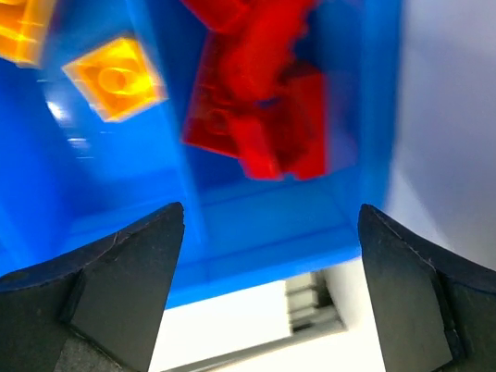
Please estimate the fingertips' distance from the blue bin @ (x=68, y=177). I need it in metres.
0.141 m

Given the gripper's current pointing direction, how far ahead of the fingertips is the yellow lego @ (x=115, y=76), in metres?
0.062 m

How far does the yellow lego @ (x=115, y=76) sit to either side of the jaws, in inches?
left 3.0 in

